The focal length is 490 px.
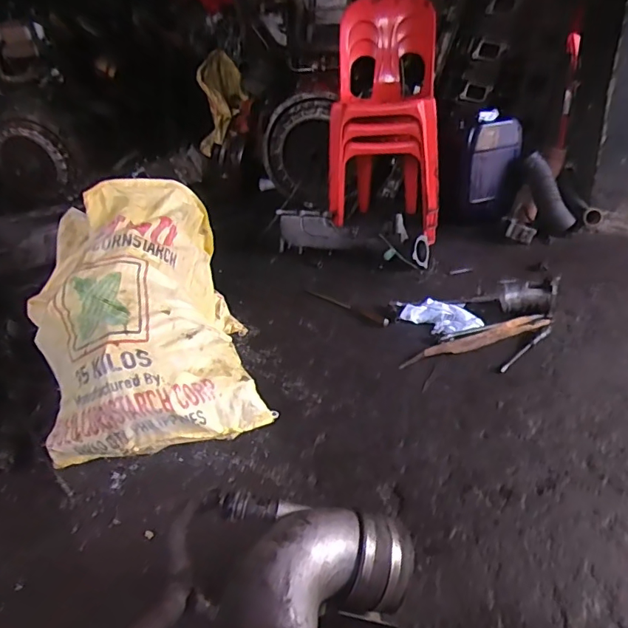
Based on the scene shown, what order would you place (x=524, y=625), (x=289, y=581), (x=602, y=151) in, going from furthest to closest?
(x=602, y=151)
(x=524, y=625)
(x=289, y=581)

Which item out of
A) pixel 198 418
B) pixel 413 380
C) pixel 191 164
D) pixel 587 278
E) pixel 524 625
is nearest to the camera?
pixel 524 625

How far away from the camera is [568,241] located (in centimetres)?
199.7

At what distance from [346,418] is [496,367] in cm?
43.4

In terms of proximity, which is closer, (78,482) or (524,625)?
(524,625)

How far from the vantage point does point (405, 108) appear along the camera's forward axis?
1.821 m

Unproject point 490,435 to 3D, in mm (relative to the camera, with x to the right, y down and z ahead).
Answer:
(380, 262, 1067)

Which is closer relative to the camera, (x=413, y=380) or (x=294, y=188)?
(x=413, y=380)

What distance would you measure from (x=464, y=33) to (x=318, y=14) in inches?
26.06

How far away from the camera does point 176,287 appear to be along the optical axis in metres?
1.237

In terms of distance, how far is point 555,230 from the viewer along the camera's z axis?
2.054 meters

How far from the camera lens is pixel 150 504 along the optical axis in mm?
1003

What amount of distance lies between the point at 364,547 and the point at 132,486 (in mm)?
607

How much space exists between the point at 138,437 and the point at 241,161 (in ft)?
6.553

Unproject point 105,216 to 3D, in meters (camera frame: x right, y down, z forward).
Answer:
(-0.602, -0.282, 1.427)

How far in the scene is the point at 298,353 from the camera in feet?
4.736

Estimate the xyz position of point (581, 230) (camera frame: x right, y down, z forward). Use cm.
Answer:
(114.0, -35.5, 211.3)

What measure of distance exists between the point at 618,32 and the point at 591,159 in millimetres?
481

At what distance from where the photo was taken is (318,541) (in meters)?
0.666

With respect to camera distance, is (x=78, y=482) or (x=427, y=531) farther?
(x=78, y=482)

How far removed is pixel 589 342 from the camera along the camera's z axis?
1.345 metres

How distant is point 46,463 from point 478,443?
3.239 ft

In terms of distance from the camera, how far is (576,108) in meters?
2.334
